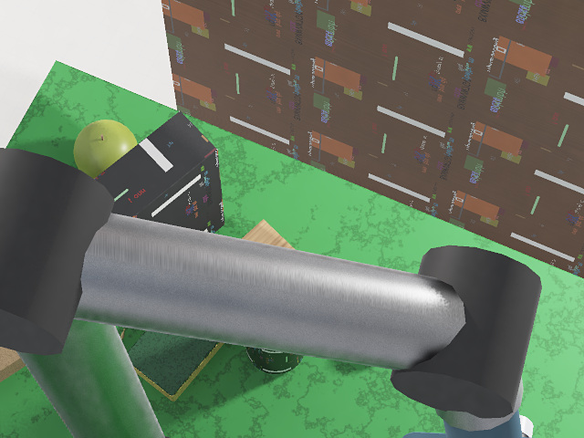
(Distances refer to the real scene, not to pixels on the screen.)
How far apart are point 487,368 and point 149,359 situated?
26.28 inches

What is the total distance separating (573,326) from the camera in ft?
5.515

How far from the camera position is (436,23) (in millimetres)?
1874

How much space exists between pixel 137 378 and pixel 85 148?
0.553 meters

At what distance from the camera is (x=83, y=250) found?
0.893 meters

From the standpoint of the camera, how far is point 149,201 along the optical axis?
1.511m

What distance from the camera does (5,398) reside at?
1.647 m

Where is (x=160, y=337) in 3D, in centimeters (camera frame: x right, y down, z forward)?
(-14.2, 12.8, 164.2)

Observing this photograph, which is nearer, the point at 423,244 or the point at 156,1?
the point at 423,244

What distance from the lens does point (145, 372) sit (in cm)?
162.7

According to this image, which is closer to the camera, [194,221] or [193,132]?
[193,132]

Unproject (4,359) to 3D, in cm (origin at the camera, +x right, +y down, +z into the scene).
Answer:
(-30.8, 15.1, 162.9)

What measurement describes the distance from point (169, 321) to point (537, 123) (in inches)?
44.80

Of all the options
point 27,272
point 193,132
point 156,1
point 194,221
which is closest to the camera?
point 27,272

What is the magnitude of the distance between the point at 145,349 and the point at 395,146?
71.9 centimetres

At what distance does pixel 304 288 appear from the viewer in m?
0.975

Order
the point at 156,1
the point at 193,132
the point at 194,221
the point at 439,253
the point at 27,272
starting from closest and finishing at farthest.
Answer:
the point at 27,272 → the point at 439,253 → the point at 193,132 → the point at 194,221 → the point at 156,1

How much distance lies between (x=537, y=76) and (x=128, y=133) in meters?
0.525

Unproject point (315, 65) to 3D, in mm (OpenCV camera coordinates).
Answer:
(32, -214, 2116)

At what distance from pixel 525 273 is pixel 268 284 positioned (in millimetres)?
205

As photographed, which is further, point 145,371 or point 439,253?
point 145,371

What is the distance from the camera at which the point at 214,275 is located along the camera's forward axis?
0.941 meters

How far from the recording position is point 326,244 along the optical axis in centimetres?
171.6
